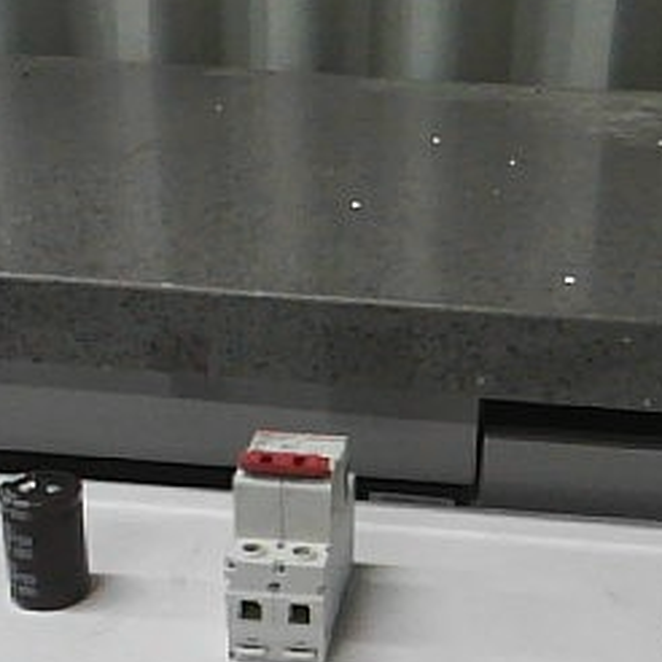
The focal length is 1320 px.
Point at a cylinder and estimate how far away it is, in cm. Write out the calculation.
Location: (47, 499)
Edge pixels: (38, 471), (50, 608)
Size in the image = sqrt((50 - 38)^2 + (608 - 471)^2) = 138 px
Physical size: about 5.3 cm
Distance from the camera = focal length * physical size / size in the image = 1320 * 5.3 / 138 = 50.7 cm
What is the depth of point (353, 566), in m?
0.55
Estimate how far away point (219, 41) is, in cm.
116.4
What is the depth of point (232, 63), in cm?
116.4
